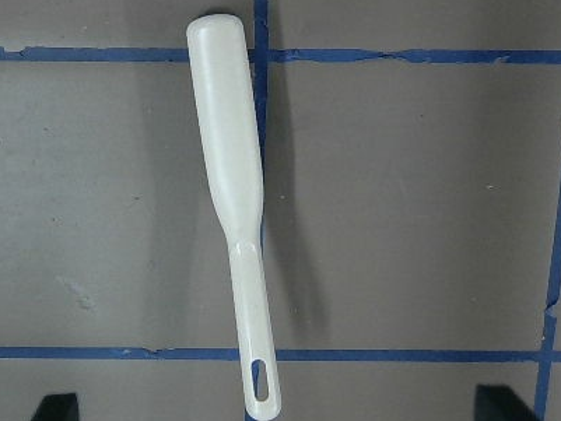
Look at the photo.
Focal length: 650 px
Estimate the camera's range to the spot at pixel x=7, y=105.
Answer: Approximately 46.9 cm.
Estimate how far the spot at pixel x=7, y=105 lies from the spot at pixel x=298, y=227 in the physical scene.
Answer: Approximately 24.0 cm.
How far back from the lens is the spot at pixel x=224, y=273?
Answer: Approximately 51.8 cm.
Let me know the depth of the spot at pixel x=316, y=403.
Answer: Approximately 55.1 cm.
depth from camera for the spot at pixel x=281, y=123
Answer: Approximately 49.1 cm.
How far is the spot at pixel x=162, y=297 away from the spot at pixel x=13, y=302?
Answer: Approximately 12.0 cm.
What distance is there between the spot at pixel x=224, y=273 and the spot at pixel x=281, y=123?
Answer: Approximately 12.7 cm.
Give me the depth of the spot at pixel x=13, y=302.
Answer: Approximately 50.9 cm.
